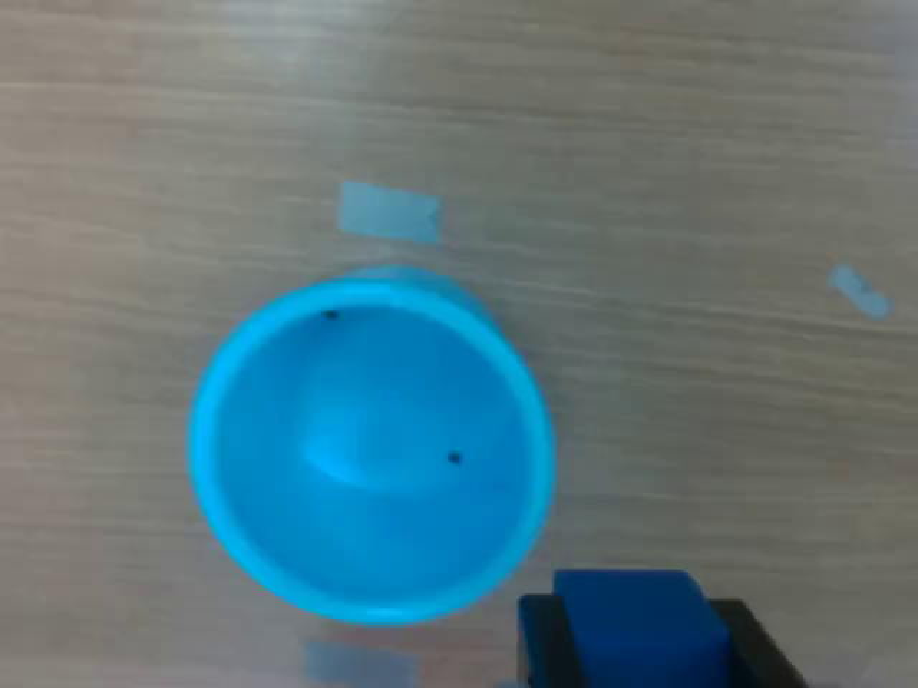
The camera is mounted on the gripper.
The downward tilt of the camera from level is 74°.
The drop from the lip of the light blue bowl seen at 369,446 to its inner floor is 0.071 m.
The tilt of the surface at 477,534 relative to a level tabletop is 88°.
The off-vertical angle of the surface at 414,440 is 85°.
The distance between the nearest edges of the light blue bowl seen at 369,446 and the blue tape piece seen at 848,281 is 0.108 m.
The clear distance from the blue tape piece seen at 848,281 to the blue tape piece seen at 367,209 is 0.131 m.
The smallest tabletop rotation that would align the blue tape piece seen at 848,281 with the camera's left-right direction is 40°.
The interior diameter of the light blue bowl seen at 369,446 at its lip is 0.090 m.
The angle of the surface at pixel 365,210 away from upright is 90°.
